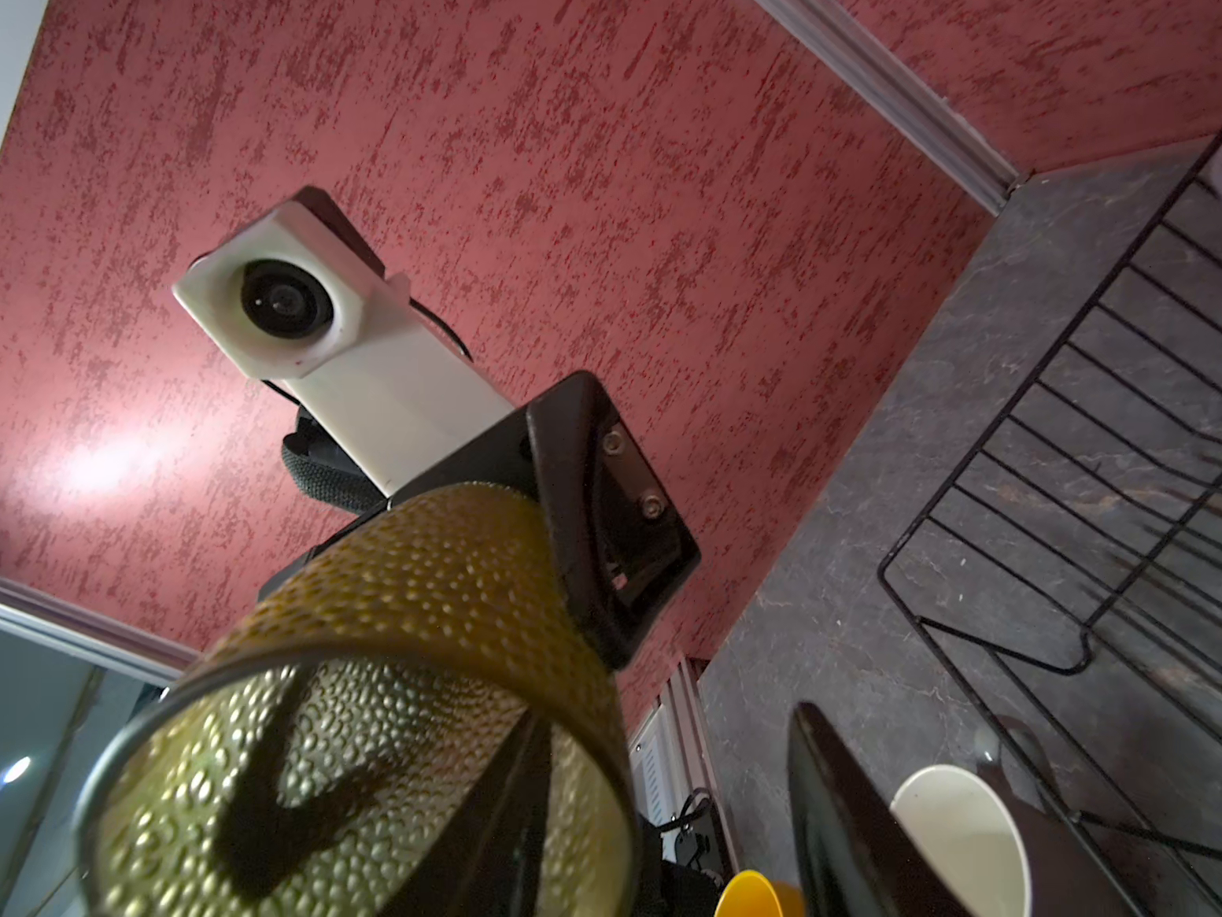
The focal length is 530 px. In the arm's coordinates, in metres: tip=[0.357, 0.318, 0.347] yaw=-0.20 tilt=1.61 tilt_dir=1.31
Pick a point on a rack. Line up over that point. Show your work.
Rack: at (1155, 574)
Spot straight below the gripper: (655, 735)
Gap right in the picture ≈ 0.072 m
Gap up in the picture ≈ 0.197 m
Picture right, in the arm's axes = (cos(yaw), sin(yaw)) = (cos(-0.20), sin(-0.20)) = (0.980, -0.199)
Picture up, in the arm's axes = (-sin(yaw), cos(yaw)) = (0.199, 0.980)
Move = gap right · picture right + gap up · picture up = 0.072 · (0.980, -0.199) + 0.197 · (0.199, 0.980) = (0.110, 0.179) m
Goal = tip + move = (0.357, 0.318) + (0.110, 0.179) = (0.467, 0.497) m
Length of the move = √(0.110² + 0.179²) = 0.210 m
Lined up before moving (within 0.02 m)? 0.210 ≥ 0.02, so no
